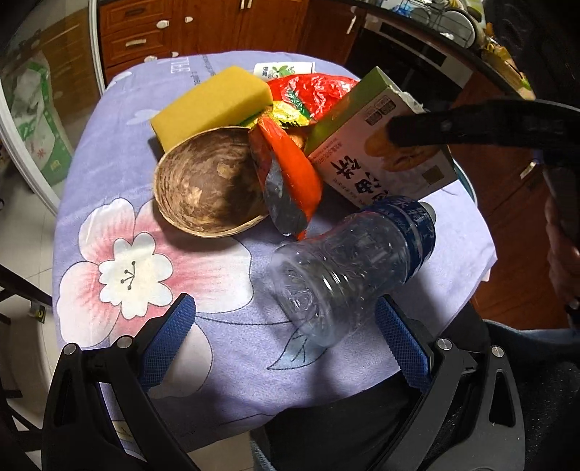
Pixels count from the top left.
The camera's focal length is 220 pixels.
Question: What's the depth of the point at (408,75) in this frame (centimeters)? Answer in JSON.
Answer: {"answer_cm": 144.0}

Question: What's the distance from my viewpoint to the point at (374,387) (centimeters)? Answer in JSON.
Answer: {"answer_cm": 13.1}

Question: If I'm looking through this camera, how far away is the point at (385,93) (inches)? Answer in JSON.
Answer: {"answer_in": 4.3}

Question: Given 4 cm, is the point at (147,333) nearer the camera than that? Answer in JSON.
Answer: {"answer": false}

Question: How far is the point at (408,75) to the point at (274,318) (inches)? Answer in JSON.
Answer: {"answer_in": 92.6}

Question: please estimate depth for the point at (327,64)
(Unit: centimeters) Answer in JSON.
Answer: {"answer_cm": 45.7}

